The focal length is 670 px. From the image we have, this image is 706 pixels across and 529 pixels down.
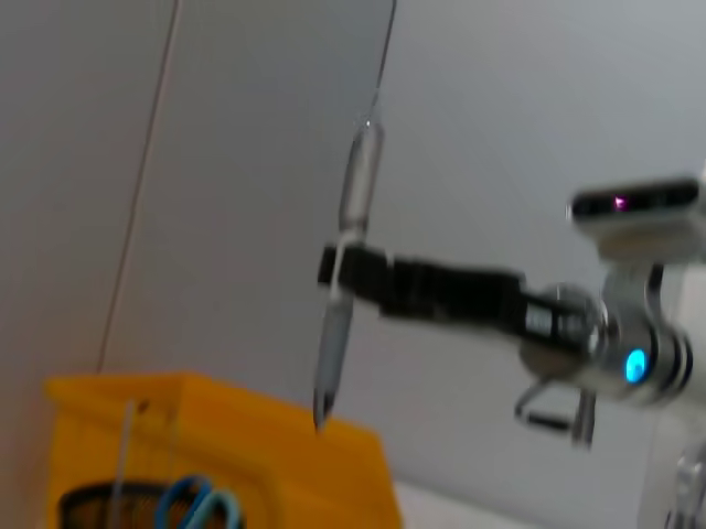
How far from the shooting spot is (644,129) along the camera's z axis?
758mm

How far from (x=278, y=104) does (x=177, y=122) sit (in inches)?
6.05

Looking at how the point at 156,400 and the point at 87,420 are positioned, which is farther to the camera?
the point at 156,400

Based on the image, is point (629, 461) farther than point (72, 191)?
Yes

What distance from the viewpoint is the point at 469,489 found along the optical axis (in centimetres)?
79.9

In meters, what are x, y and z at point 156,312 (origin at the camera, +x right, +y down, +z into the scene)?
(-0.159, 0.038, 0.567)

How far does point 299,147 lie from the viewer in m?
0.729

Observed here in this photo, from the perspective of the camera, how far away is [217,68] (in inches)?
22.96

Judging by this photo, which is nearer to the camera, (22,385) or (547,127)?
(22,385)

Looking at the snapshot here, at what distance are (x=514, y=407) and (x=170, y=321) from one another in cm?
41.7

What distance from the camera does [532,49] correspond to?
81.4 cm

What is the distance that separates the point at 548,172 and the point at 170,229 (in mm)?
455

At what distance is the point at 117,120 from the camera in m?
0.491

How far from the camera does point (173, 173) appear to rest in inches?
21.86

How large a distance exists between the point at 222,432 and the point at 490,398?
14.79 inches

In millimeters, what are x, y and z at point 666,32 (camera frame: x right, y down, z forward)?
(359, -263, 758)

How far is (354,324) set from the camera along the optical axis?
2.858 feet
